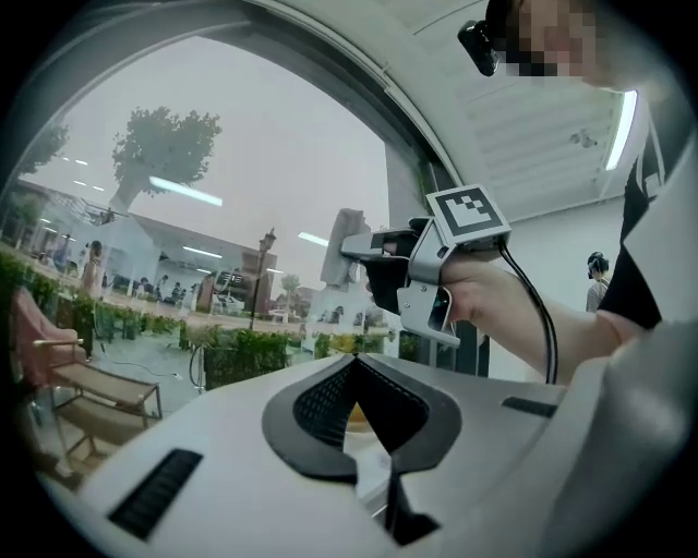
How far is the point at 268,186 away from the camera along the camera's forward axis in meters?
0.522

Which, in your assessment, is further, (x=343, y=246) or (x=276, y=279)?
(x=276, y=279)

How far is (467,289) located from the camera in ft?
0.441

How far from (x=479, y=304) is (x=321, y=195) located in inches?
26.90

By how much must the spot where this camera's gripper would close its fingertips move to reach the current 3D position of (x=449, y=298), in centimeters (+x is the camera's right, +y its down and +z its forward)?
(8.4, -3.3, 2.8)

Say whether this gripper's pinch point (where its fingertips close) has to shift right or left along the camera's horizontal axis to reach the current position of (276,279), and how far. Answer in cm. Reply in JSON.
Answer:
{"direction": "left", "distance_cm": 25.4}

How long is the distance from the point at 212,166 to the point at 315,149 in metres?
0.455

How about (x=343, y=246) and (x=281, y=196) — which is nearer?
(x=343, y=246)

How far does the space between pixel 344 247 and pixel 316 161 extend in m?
0.671

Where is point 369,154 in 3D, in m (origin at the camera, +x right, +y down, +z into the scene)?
(0.116, -0.755, 0.883)

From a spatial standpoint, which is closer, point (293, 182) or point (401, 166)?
point (293, 182)

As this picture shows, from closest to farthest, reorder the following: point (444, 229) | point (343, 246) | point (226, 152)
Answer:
point (444, 229) < point (343, 246) < point (226, 152)

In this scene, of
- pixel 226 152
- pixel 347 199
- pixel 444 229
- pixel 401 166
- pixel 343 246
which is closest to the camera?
pixel 444 229

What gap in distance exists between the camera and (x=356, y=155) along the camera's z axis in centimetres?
81.2

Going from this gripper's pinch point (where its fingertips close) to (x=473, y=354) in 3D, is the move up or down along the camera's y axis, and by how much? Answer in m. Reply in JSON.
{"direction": "down", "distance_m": 0.364}

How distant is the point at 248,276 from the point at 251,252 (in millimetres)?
77

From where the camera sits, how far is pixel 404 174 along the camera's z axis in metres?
1.090

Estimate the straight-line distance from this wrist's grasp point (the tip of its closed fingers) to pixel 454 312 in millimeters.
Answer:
99

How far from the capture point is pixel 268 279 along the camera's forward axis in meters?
0.505

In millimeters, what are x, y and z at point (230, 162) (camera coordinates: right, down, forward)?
(-420, -396, 434)

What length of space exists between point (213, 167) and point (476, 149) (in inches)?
78.05

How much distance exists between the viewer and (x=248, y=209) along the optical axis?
473 mm

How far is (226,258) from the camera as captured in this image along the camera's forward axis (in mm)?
431

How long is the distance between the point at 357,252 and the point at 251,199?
502 mm

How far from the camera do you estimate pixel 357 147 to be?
32.56 inches

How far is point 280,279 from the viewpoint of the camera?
1.740ft

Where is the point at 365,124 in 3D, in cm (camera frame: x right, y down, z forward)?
(10.8, -106.1, 91.3)
